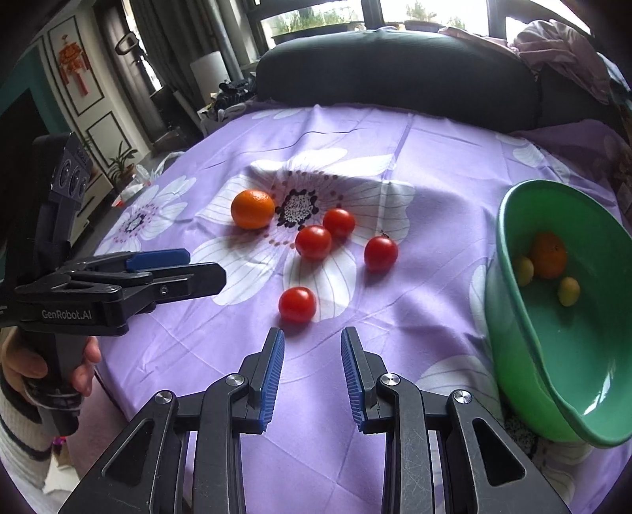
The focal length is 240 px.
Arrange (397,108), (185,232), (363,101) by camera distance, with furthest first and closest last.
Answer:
(363,101), (397,108), (185,232)

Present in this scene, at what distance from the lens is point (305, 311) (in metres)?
0.171

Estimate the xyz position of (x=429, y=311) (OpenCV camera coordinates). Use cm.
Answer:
(7.5, 2.6, 14.6)

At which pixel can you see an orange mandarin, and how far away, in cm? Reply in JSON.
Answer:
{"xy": [253, 208], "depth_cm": 23.4}

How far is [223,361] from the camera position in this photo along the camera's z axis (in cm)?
15.8

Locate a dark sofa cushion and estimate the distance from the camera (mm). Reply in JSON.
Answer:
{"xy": [395, 71], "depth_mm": 382}

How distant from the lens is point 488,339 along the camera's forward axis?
0.113 metres

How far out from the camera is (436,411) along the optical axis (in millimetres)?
64

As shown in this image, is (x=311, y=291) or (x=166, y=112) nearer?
(x=311, y=291)

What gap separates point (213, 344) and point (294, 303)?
0.233ft

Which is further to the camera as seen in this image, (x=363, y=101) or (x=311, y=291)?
(x=363, y=101)

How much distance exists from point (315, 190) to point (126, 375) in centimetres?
25.6

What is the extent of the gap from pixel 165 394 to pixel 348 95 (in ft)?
2.068

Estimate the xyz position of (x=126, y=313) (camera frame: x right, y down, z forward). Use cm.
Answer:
(-7.4, 1.7, 7.4)

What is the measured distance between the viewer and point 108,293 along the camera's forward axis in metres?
0.067

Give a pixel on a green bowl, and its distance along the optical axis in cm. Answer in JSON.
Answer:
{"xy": [514, 316], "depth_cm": 8.2}

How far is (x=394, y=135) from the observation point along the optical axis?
0.323 meters

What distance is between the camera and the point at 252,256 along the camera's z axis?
0.234 metres

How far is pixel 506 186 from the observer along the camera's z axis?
0.691 ft

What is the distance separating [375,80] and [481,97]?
24.3 centimetres
